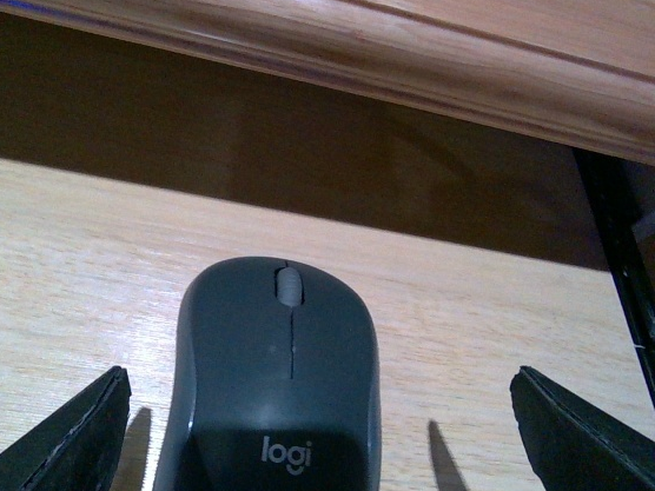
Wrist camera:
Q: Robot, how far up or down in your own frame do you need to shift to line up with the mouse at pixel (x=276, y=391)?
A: 0.6 cm down
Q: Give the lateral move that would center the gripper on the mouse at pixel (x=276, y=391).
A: 0.8 cm left
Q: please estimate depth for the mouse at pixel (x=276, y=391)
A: Approximately 10.7 cm
